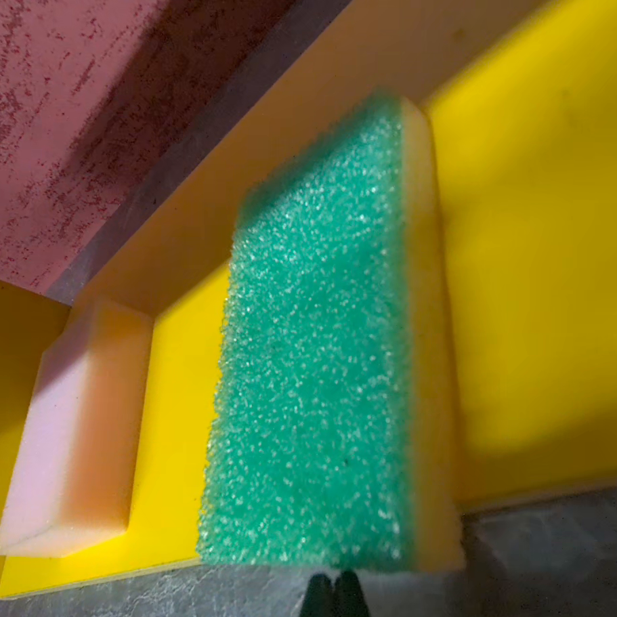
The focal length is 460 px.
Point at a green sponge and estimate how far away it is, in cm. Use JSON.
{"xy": [332, 443], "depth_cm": 10.3}
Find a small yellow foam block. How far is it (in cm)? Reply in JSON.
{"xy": [70, 486], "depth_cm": 18.2}
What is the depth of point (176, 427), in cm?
19.1
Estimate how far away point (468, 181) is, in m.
0.124
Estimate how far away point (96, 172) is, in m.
0.415
